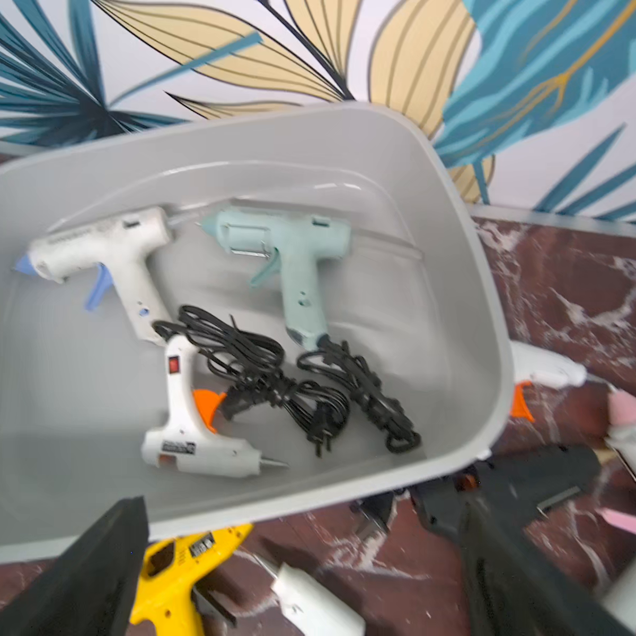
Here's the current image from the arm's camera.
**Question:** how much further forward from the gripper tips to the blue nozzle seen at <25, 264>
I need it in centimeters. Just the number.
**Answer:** 29.0

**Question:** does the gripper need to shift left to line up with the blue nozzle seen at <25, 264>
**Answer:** Yes.

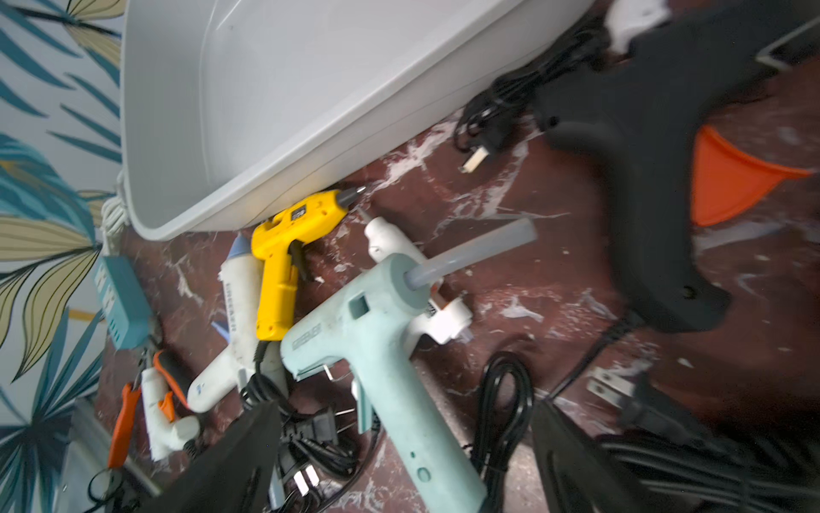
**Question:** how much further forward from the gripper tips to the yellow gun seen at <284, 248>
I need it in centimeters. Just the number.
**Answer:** 18.2

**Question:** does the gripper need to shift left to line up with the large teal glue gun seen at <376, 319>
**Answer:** Yes.

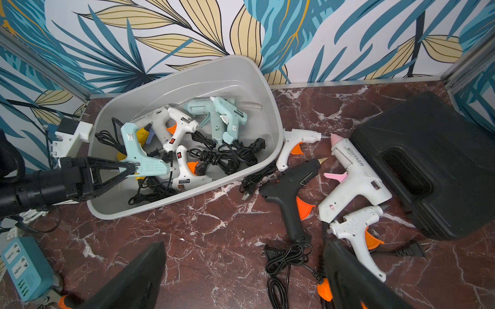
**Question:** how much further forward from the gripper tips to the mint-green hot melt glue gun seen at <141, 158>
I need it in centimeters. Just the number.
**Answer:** 26.9

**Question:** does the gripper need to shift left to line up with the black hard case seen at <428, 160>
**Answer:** No.

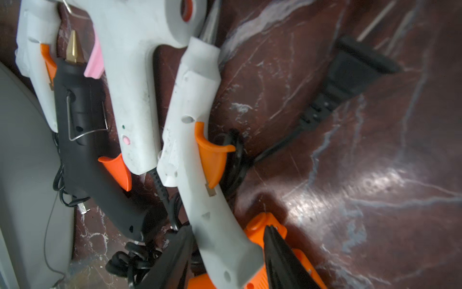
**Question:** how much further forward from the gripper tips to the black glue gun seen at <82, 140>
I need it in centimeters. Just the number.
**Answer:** 8.5

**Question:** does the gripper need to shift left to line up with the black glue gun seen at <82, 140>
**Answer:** Yes.

